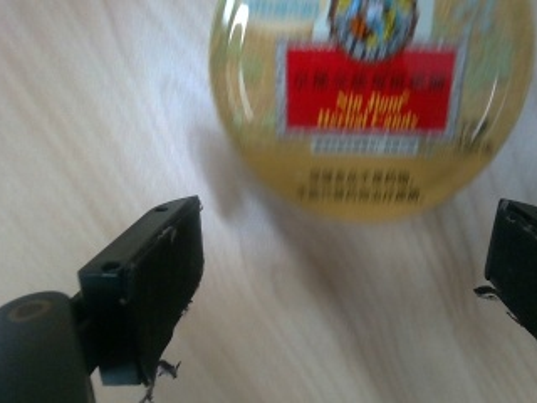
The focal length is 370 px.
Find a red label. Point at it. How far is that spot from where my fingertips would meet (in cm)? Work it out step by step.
Where the fingertips would meet: at (337, 222), depth ≈ 11.2 cm
Red label: at (349, 96), depth ≈ 9.8 cm
Ahead = object depth − fingertip depth = 9.8 − 11.2 = -1.4 cm
Right of the fingertips ≈ 0.2 cm
Down from the fingertips ≈ -3.5 cm
Total distance = √(ahead² + right² + down²) = √((-1.4)² + 0.2² + (-3.5)²) = 3.8 cm
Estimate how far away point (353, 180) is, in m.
0.106
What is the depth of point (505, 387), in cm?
14.0
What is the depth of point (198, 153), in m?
0.111
